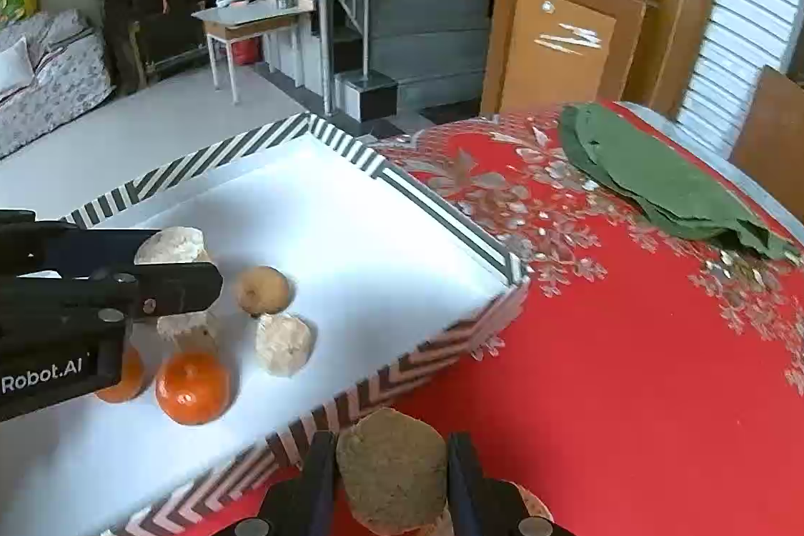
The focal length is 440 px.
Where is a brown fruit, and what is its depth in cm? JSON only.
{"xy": [391, 481], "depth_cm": 10.8}
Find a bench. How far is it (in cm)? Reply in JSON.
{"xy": [665, 398], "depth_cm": 20.9}
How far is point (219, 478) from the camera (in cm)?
14.8
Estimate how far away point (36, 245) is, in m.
0.128
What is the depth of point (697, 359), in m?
0.224
